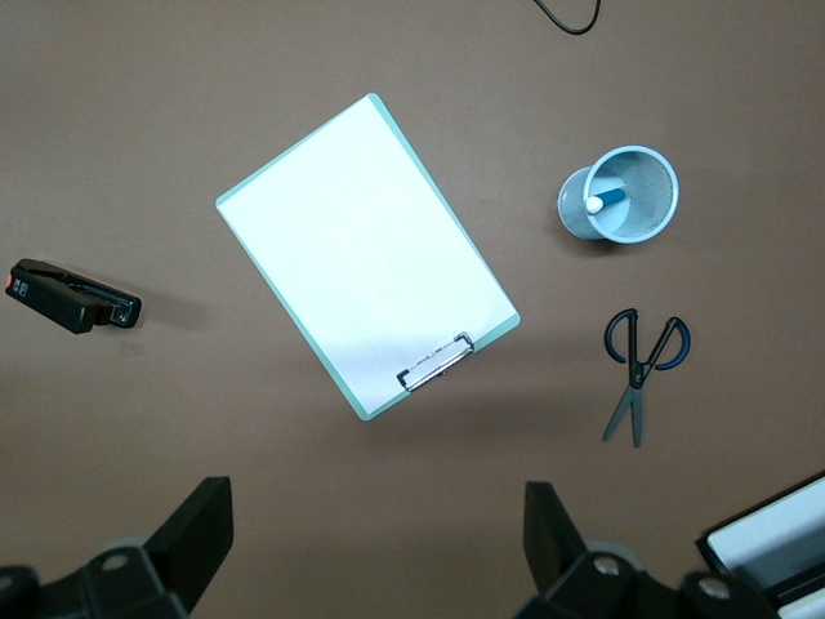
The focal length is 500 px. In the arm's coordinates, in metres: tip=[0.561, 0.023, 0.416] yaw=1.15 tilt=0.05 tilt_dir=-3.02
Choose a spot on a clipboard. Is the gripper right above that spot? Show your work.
Clipboard: at (344, 225)
Going straight down, the gripper lands at: (412, 337)
Gap right in the picture ≈ -0.076 m
Gap up in the picture ≈ 0.130 m
Picture right, in the arm's axes = (cos(yaw), sin(yaw)) = (cos(1.15), sin(1.15)) = (0.408, 0.913)
Picture up, in the arm's axes = (-sin(yaw), cos(yaw)) = (-0.913, 0.408)
Move = gap right × picture right + gap up × picture up = -0.076 × (0.408, 0.913) + 0.130 × (-0.913, 0.408) = (-0.150, -0.016) m
Goal = tip + move = (0.561, 0.023) + (-0.150, -0.016) = (0.411, 0.007) m
Length of the move = √((-0.150)² + (-0.016)²) = 0.151 m
Lined up (within 0.02 m)? 0.151 ≥ 0.02, so no
